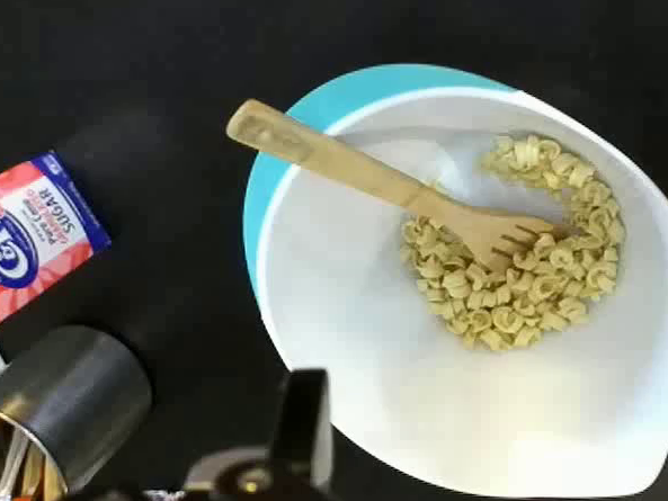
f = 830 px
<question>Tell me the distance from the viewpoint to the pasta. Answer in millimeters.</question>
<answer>622</answer>
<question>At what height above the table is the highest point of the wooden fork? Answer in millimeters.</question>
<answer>197</answer>
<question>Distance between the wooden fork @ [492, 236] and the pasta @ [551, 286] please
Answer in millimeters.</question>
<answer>65</answer>
